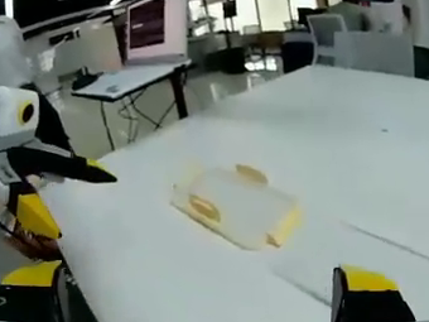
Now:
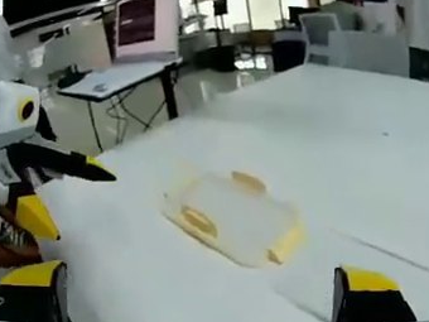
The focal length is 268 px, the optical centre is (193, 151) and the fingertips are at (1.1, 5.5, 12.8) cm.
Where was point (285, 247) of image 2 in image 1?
[283, 231]
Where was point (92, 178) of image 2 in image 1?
[93, 180]
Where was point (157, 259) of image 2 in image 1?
[165, 243]
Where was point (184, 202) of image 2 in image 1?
[192, 192]
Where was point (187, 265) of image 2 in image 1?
[193, 248]
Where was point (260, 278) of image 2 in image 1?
[259, 260]
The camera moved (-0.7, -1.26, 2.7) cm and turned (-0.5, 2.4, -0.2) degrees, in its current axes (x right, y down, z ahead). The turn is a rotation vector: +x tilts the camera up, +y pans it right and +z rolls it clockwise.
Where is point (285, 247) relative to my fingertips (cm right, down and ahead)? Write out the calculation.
Same point in image 1: (283, 231)
Lens distortion: too large to triangulate
Estimated depth ≈ 26.5 cm
Right of the camera ≈ 10.0 cm
Down from the camera ≈ 10.3 cm
Offset = (right, down, depth) − fingertips = (10.0, 10.3, 26.5) − (1.1, 5.5, 12.8) = (8.9, 4.8, 13.7) cm
Between the fingers? no
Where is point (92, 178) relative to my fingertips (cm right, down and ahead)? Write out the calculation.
Same point in image 1: (93, 180)
Lens distortion: too large to triangulate
Estimated depth ≈ 30.8 cm
Right of the camera ≈ -12.2 cm
Down from the camera ≈ 3.2 cm
Offset = (right, down, depth) − fingertips = (-12.2, 3.2, 30.8) − (1.1, 5.5, 12.8) = (-13.3, -2.3, 18.0) cm
Between the fingers? no
